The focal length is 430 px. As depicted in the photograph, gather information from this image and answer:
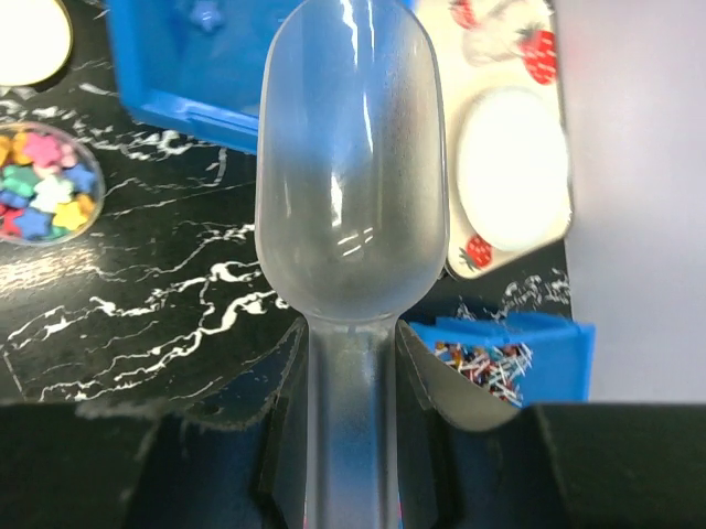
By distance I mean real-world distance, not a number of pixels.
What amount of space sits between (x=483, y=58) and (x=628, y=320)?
0.44 m

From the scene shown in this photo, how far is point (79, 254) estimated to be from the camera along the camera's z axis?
0.35 meters

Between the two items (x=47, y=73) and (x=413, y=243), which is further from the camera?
(x=47, y=73)

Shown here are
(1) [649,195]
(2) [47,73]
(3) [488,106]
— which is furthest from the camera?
(1) [649,195]

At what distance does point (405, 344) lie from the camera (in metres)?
0.11

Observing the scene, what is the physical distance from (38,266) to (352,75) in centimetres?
34.4

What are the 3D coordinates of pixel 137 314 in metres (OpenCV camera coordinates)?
(-0.196, 0.040, 0.383)

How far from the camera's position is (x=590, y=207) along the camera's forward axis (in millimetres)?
640

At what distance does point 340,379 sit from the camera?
11.9 centimetres

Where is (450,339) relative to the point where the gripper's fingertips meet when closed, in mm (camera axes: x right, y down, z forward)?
(103, 58, 322)

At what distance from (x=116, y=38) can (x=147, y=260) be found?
203 mm

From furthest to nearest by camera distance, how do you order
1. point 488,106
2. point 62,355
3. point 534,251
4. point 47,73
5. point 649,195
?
point 534,251 → point 649,195 → point 488,106 → point 62,355 → point 47,73

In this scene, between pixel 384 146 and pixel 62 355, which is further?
pixel 62 355

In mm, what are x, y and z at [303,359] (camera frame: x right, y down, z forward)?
(-13, 22, 107)

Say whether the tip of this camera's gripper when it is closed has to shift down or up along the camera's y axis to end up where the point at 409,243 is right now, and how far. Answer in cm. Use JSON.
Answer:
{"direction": "up", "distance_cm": 2.7}

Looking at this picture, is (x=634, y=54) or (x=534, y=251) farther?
(x=534, y=251)

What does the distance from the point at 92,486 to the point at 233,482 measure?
0.03 meters

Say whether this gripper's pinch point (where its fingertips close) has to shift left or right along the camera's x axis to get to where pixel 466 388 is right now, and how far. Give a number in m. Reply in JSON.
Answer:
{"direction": "right", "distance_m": 0.023}

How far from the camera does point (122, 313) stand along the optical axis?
0.38 meters

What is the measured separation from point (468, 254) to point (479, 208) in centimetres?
6.8

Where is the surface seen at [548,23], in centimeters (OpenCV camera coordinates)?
(26.7, -34.2, 59.5)

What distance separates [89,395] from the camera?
0.37m

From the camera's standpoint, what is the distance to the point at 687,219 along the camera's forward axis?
21.14 inches

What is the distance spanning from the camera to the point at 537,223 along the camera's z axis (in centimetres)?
58.2

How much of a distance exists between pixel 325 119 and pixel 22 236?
311 mm

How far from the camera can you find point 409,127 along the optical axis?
120 mm

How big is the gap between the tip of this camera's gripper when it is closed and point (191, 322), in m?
0.30
